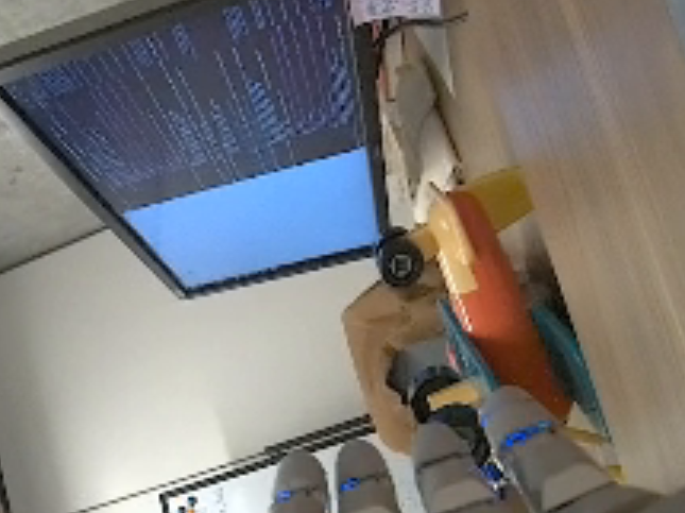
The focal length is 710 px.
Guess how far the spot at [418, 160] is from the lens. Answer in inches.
43.4 inches.
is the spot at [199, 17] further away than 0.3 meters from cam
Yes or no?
Yes.
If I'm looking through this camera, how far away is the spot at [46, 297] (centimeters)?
235.8 centimeters.
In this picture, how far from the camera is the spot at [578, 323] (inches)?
20.8 inches.
